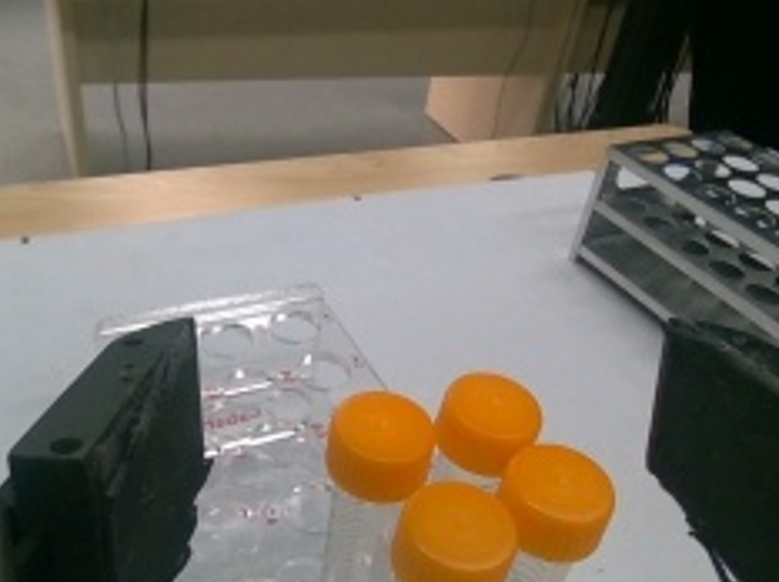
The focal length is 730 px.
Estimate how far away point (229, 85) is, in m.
2.384
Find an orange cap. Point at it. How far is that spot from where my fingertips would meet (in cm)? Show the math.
Where the fingertips would meet: at (418, 371), depth ≈ 11.2 cm
Orange cap: at (456, 536), depth ≈ 12.2 cm
Forward = object depth − fingertip depth = 12.2 − 11.2 = 1.0 cm
Right of the fingertips ≈ 0.7 cm
Down from the fingertips ≈ 2.8 cm
Distance = √(forward² + right² + down²) = √(1.0² + 0.7² + 2.8²) = 3.1 cm
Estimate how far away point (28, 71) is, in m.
2.335
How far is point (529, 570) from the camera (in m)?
0.137
